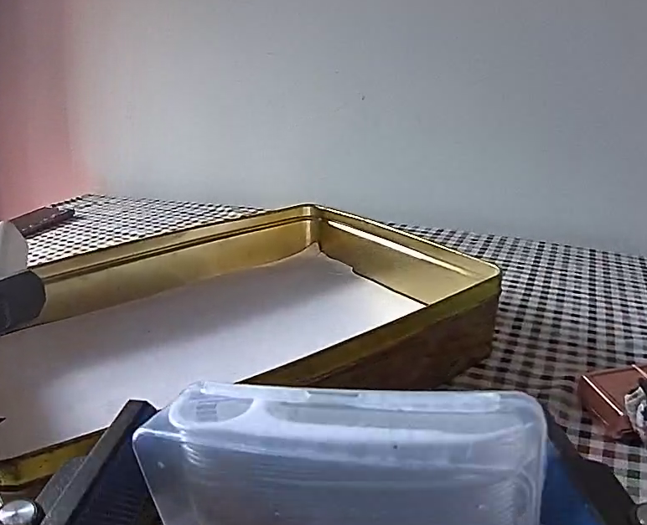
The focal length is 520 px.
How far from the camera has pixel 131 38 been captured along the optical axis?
64.6 centimetres

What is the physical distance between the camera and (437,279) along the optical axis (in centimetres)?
32.1

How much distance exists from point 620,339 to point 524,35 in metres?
0.31

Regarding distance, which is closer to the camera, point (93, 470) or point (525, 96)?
point (93, 470)

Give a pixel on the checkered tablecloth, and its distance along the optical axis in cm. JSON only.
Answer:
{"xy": [618, 295], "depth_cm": 36.8}

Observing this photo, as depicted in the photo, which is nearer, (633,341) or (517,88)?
(633,341)

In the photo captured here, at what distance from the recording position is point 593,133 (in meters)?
0.44

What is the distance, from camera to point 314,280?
38.1 cm

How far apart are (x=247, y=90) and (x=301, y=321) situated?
37.4cm

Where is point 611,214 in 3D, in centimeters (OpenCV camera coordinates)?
(28.7, -4.9, 46.0)

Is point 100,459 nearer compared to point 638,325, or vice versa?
point 100,459

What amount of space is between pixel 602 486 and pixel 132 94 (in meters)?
0.73

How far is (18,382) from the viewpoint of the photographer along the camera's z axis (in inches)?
9.82

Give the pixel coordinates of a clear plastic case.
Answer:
(354, 512)

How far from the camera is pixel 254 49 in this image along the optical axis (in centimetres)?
57.4

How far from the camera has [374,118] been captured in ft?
1.77

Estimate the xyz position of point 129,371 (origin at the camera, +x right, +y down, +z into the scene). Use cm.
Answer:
(-10.8, 6.0, 26.9)

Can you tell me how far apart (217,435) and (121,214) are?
1.902 feet

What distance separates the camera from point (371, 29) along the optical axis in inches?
20.01
